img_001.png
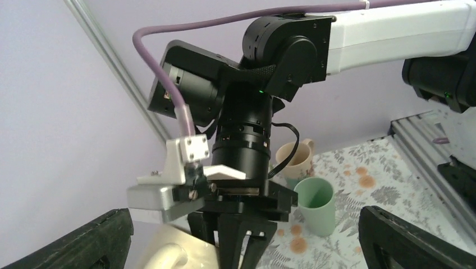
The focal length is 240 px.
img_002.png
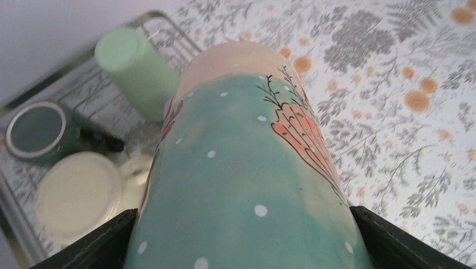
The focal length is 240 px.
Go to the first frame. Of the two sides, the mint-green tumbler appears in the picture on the right.
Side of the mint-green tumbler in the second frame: left.
